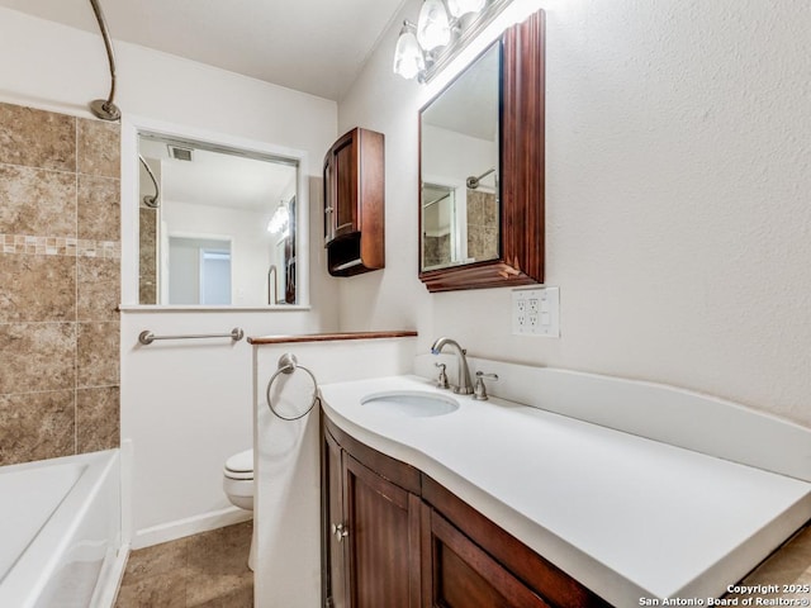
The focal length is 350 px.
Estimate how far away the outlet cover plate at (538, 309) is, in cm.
97.8
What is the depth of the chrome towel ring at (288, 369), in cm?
118.7
